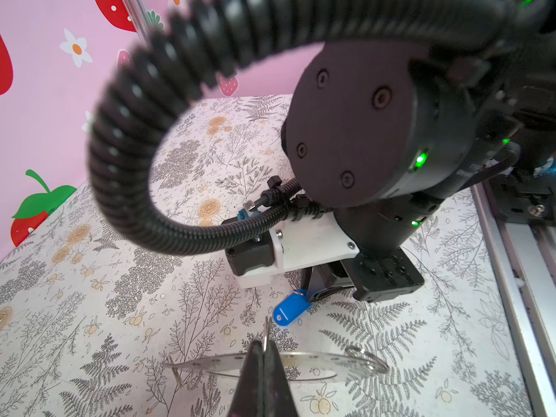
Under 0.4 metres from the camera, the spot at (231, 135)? no
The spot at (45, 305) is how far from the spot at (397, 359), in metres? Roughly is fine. 0.45 metres
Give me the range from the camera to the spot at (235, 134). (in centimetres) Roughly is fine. 52 centimetres
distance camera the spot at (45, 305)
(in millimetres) 303 millimetres
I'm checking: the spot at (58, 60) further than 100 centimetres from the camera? no
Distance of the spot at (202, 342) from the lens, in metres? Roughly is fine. 0.25 metres
